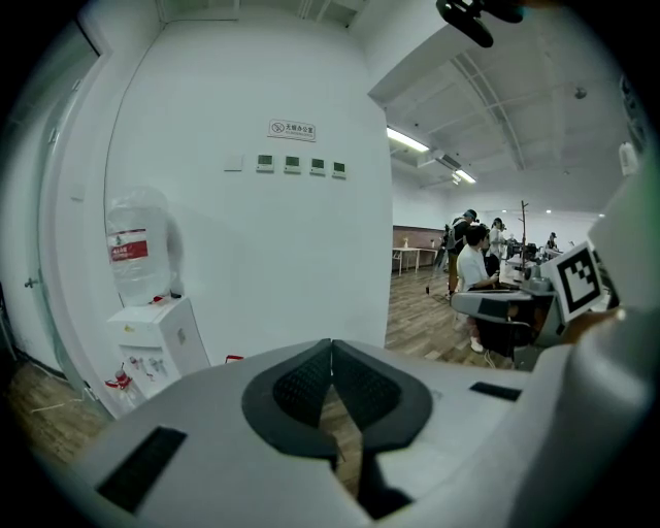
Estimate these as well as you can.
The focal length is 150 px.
How far from the wall sign at column 291, row 130 is the point at column 299, row 126?
6 cm
Depth-wise, the wall sign at column 291, row 130 or the point at column 336, row 349: which comes first?
the point at column 336, row 349
depth of the point at column 404, row 159
364 cm
How much distance separates the camera from the point at column 456, row 156?
347 cm
Tell me the distance from the viewpoint to the point at column 299, row 126.
69 cm
